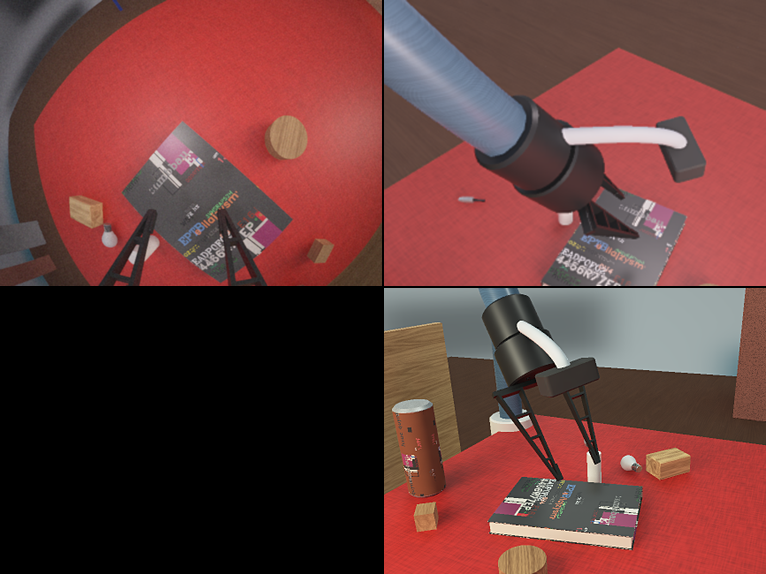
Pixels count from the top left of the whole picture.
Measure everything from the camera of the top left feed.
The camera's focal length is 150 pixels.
Calculate the distance from the block at (86, 211) to the book at (196, 198).
16.2 cm.
How far does the camera sit from the cylinder at (151, 248)?
14.8 cm.
The book at (196, 198) — depth?
15.7 cm.
Please report the distance between the lens and the block at (86, 211).
16.9 cm.
Tell me the depth offset from the point at (203, 241) to the point at (87, 102).
8.9 cm.
Let me know the depth of the point at (77, 82).
25.6 cm.
